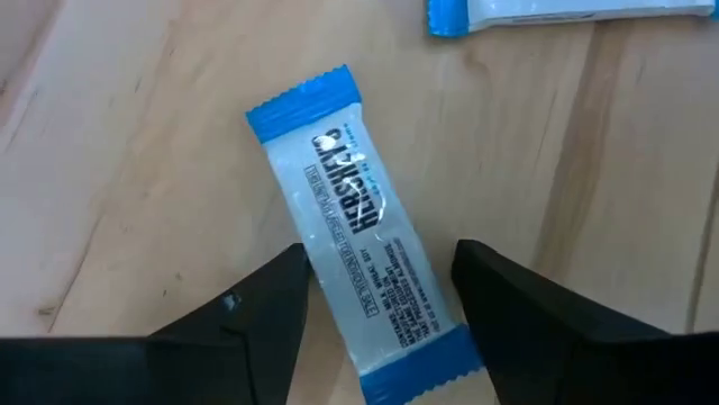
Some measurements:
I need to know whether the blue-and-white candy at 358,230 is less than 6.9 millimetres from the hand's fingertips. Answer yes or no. no
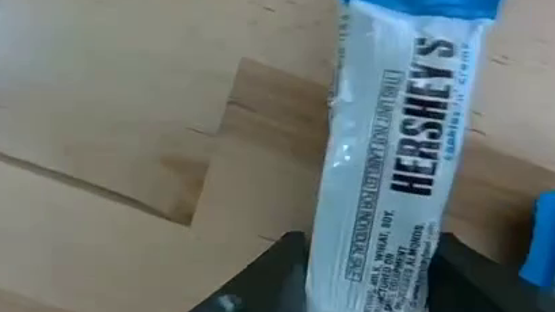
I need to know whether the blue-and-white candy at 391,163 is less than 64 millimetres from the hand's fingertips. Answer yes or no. yes
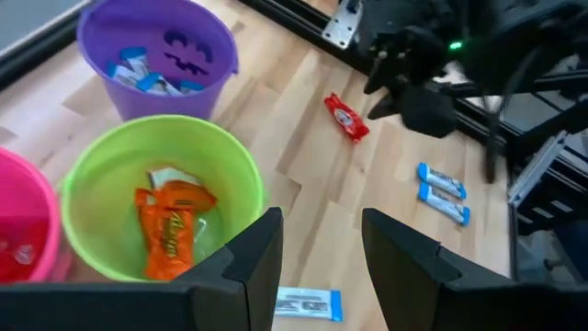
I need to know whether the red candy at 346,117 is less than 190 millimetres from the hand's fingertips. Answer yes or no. no
